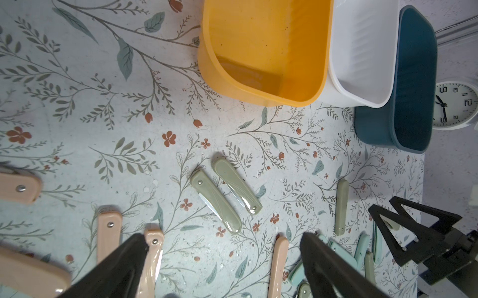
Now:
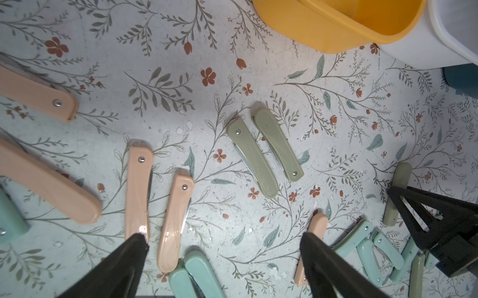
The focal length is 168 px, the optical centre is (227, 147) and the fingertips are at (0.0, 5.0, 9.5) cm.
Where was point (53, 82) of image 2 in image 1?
[16, 168]
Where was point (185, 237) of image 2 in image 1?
[159, 288]
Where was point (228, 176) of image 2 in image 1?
[196, 221]
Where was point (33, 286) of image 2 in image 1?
out of view
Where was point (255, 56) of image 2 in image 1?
[209, 115]
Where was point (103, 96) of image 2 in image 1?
[69, 172]
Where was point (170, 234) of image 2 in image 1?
[143, 289]
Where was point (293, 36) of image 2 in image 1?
[237, 98]
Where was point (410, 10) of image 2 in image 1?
[317, 79]
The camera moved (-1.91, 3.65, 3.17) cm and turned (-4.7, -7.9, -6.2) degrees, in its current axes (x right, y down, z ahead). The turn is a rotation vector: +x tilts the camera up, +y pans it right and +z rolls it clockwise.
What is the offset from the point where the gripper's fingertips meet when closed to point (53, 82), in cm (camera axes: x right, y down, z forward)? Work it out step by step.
In image 1: (16, 168)
Lens distortion: small, but non-square pixels can throw off triangulation
Estimated depth ≈ 14.3 cm
Right of the camera ≈ -14.9 cm
Down from the camera ≈ -5.3 cm
Offset = (right, down, depth) - fingertips = (-14.9, -5.3, 14.3) - (0.0, 5.0, 9.5) = (-14.9, -10.3, 4.8) cm
Would closing now pinch that exact spot? no
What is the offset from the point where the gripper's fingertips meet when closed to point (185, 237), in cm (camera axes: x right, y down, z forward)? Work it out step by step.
In image 1: (159, 288)
Lens distortion: small, but non-square pixels can throw off triangulation
Estimated depth ≈ 19.1 cm
Right of the camera ≈ -4.8 cm
Down from the camera ≈ 9.6 cm
Offset = (right, down, depth) - fingertips = (-4.8, 9.6, 19.1) - (0.0, 5.0, 9.5) = (-4.8, 4.6, 9.6) cm
Would closing now pinch that exact spot? no
